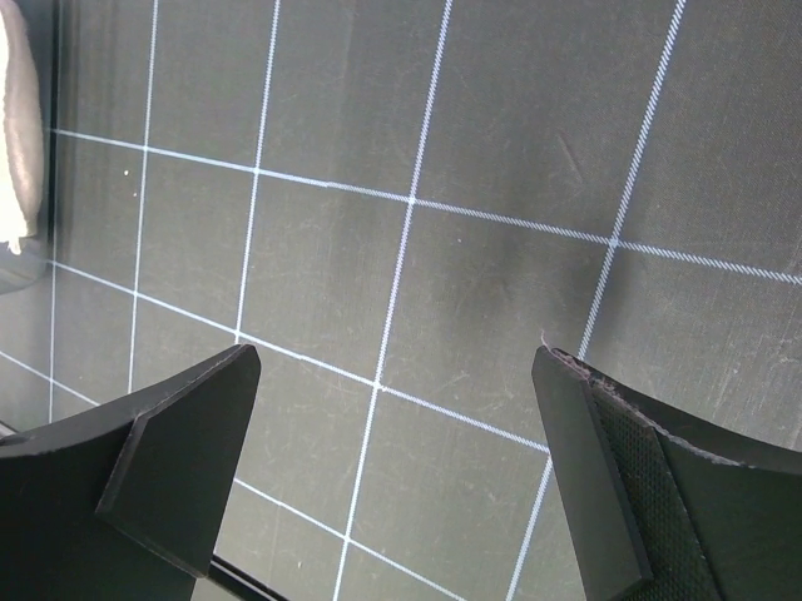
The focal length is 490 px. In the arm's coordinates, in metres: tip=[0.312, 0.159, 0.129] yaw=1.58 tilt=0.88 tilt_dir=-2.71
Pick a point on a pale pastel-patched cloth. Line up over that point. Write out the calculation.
Pale pastel-patched cloth: pixel (20, 115)
Where the gripper would land: (496, 317)
Gap right in the picture ~ -0.347 m
Gap up in the picture ~ 0.131 m
Picture right, in the arm's axes = (cos(yaw), sin(yaw)) = (cos(1.58), sin(1.58)) = (-0.009, 1.000)
Picture up, in the arm's axes = (-sin(yaw), cos(yaw)) = (-1.000, -0.009)
Move = gap right * picture right + gap up * picture up = -0.347 * (-0.009, 1.000) + 0.131 * (-1.000, -0.009) = (-0.128, -0.348) m
Goal = tip + move = (0.312, 0.159) + (-0.128, -0.348) = (0.184, -0.189) m
Distance to move = sqrt((-0.128)**2 + (-0.348)**2) = 0.371 m
Already lined up (within 0.02 m)? 0.371 >= 0.02, so no
